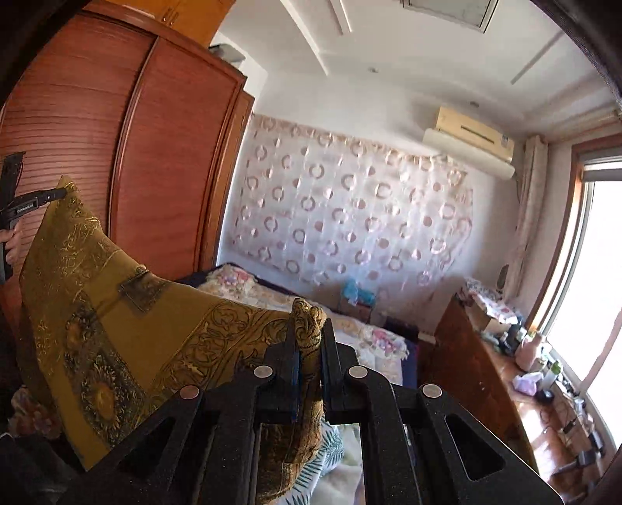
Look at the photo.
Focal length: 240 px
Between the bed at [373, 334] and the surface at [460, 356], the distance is 0.66 metres.
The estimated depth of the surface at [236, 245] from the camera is 2.53 metres.
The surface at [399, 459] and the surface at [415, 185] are 2.26 metres apart.
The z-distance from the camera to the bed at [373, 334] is 1.58 metres.
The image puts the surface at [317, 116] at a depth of 2.02 metres.
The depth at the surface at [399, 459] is 0.04 metres.
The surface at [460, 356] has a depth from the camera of 1.34 metres.
